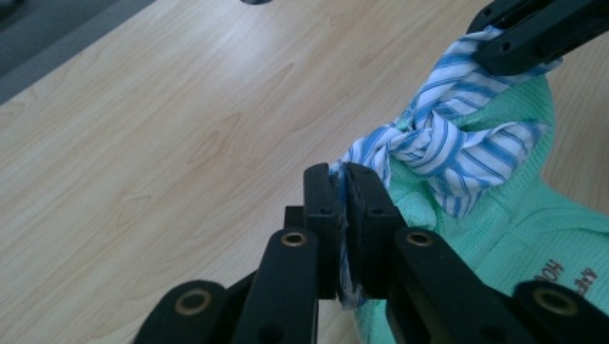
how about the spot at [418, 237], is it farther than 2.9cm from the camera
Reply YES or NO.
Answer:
YES
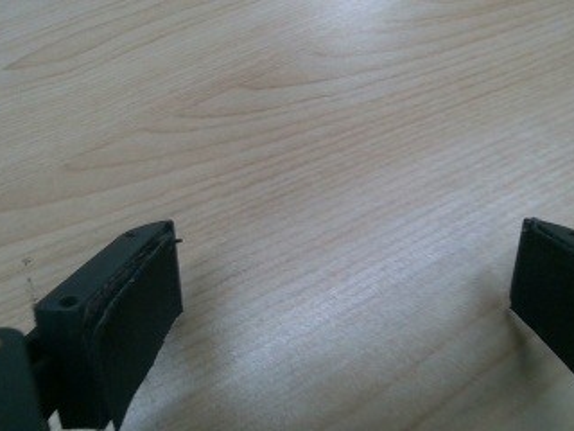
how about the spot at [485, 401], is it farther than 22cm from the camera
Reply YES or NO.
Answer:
NO
